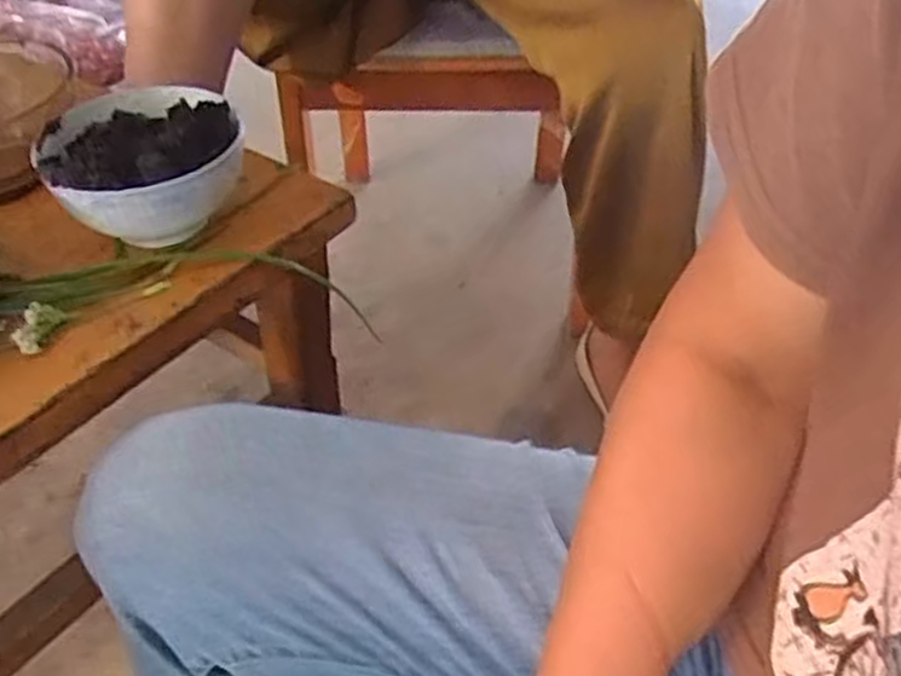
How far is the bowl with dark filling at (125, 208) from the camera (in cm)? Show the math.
Endpoints: (33, 164), (243, 164)
Actual size: about 13.0 cm
Apparent size = 243 - 33 = 210 px
Focal length: about 880 px
Distance = focal length * actual size / apparent size = 880 * 13.0 / 210 = 54.5 cm
